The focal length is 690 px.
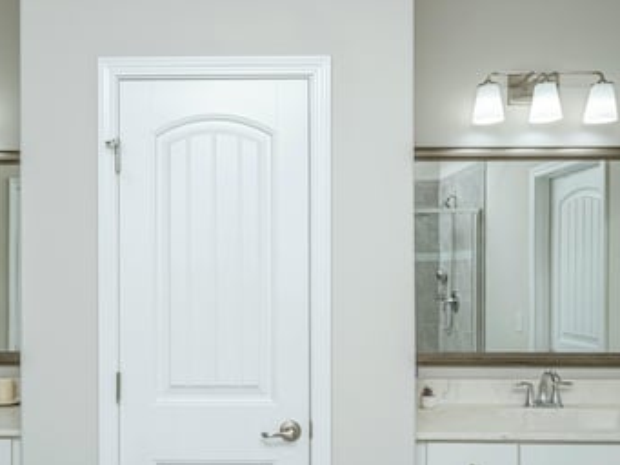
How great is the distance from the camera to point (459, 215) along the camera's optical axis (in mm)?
3024

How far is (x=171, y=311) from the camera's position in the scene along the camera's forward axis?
2.23m

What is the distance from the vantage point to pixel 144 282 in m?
2.22

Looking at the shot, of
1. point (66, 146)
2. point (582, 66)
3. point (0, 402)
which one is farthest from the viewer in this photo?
point (582, 66)

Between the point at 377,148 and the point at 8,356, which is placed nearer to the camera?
the point at 377,148

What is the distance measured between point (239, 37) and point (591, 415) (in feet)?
6.69

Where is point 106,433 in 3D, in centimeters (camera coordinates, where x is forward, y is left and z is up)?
(216, 66, -66)

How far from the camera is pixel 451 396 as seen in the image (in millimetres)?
2986

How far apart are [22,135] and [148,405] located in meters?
0.98

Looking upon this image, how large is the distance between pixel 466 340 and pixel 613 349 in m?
0.61

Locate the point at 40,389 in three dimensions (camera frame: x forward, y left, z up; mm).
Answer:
(2157, 882, -515)

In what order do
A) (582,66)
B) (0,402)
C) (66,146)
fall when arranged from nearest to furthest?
(66,146) < (0,402) < (582,66)

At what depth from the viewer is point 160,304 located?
223 centimetres

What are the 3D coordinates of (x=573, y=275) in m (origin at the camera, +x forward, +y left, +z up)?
(3.06, -1.08, -0.19)

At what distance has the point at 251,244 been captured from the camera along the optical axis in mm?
2275

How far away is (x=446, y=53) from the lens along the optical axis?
10.2 feet

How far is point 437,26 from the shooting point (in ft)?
10.2

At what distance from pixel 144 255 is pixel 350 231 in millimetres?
675

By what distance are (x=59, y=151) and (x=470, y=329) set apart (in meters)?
1.81

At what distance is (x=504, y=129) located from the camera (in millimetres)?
3114

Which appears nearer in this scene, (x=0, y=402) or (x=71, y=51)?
(x=71, y=51)

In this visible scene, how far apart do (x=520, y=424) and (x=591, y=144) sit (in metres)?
1.22

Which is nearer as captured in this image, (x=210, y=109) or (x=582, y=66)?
(x=210, y=109)
